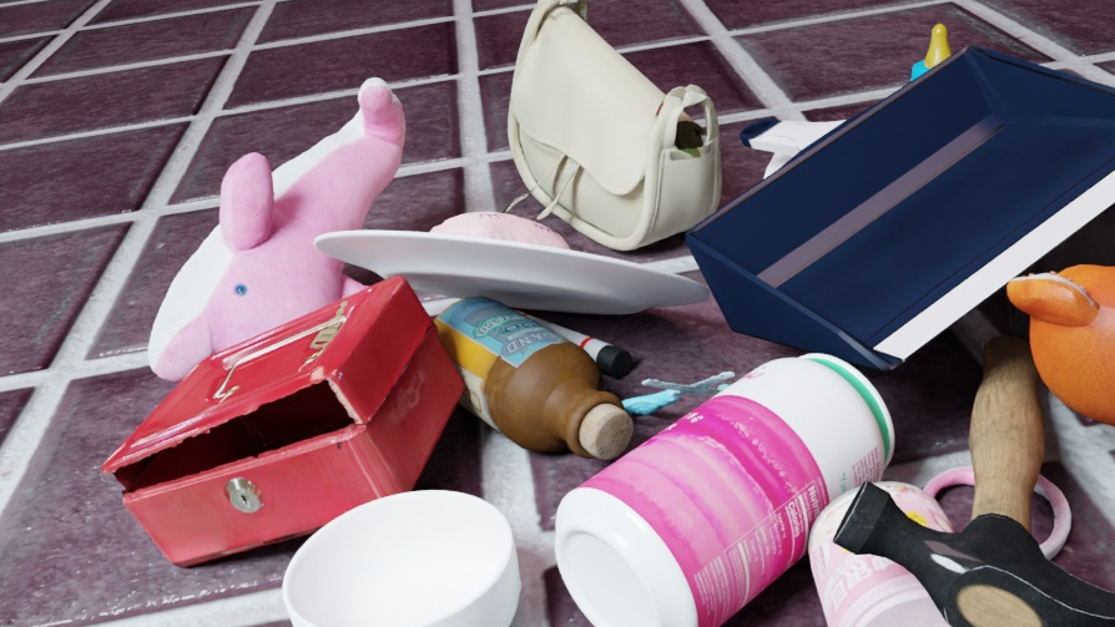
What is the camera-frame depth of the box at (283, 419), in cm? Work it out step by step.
Opposite edges: (123, 504), (452, 362)
Real size parallel to the image plane ≈ 19.5 cm
Apparent size = √((452 - 123)² + (504 - 362)²) = 358 px
Focal length ≈ 1140 px
Distance = focal length · real size / apparent size = 1140 · 19.5 / 358 = 62.1 cm
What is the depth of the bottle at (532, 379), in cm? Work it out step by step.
Opposite edges: (433, 322), (630, 443)
Real size parallel to the image plane ≈ 13.6 cm
Apparent size = √((630 - 433)² + (443 - 322)²) = 231 px
Distance = focal length · real size / apparent size = 1140 · 13.6 / 231 = 67.1 cm
